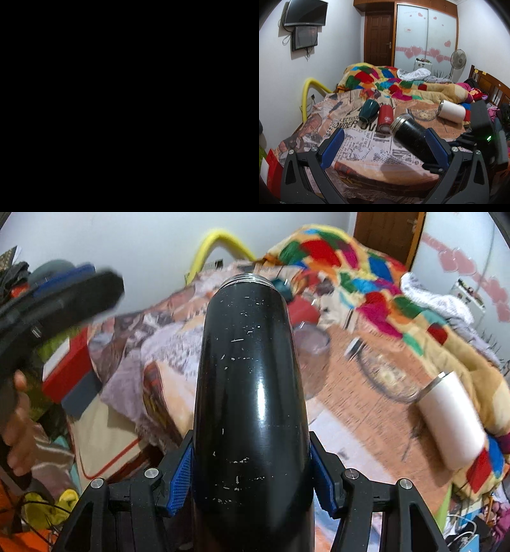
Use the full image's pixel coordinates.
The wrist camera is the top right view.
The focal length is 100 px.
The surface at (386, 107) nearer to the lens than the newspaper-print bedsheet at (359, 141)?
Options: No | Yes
No
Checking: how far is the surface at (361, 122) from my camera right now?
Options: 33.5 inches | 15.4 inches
15.4 inches
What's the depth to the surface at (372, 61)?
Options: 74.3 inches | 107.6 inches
107.6 inches
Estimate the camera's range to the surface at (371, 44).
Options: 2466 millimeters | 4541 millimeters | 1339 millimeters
2466 millimeters
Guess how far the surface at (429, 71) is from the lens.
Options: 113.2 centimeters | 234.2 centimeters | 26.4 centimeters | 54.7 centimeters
113.2 centimeters
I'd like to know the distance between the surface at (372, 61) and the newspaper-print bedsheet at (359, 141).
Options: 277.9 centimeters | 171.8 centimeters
277.9 centimeters
